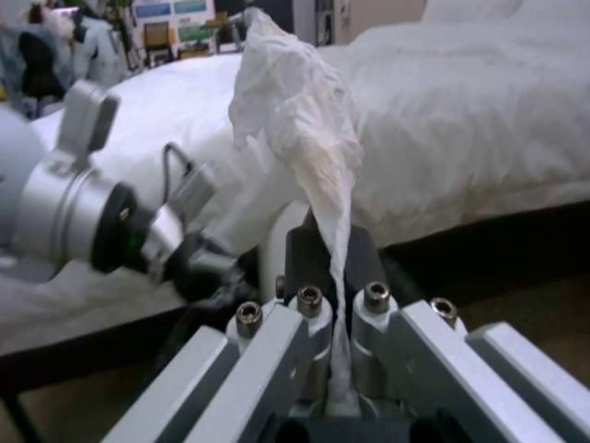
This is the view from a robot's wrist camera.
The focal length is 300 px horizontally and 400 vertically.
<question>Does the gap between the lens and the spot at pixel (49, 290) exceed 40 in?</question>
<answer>No</answer>
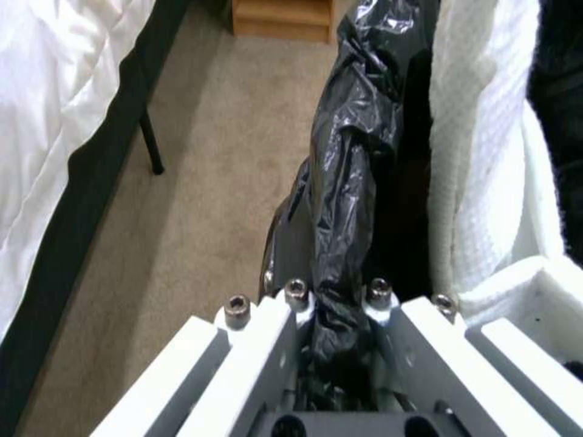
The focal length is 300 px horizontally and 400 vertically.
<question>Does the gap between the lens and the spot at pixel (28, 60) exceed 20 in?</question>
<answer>No</answer>
